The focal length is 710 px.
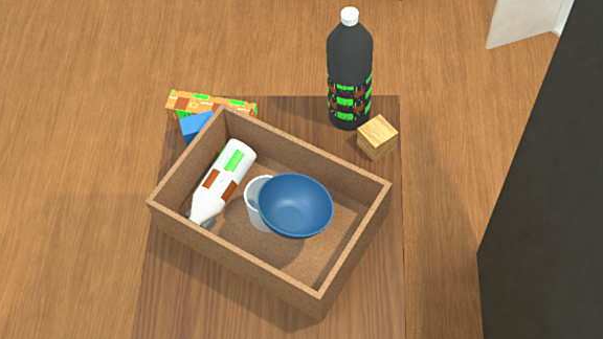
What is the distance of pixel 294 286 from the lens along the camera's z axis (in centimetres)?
122.8

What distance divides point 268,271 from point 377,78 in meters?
1.534

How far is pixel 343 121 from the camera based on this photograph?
1497 mm

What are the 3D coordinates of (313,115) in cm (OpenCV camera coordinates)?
(2.5, -11.7, 154.9)

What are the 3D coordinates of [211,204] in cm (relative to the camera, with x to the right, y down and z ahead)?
(-17.3, 6.8, 137.0)

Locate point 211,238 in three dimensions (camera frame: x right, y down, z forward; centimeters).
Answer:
(-16.2, 12.4, 127.9)

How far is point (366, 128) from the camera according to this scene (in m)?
1.456

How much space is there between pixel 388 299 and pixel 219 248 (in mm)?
328

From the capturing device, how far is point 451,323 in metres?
2.168

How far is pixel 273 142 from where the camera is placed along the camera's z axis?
4.678 ft

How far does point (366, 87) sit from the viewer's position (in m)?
1.417

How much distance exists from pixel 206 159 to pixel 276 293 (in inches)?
12.65

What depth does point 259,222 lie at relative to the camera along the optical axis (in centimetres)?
137.9

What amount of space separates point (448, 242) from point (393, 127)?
0.889 metres

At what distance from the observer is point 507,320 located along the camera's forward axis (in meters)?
1.826

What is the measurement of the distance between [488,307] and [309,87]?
1036mm

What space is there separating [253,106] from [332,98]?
17.9 cm

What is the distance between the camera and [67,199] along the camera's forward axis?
8.073 feet
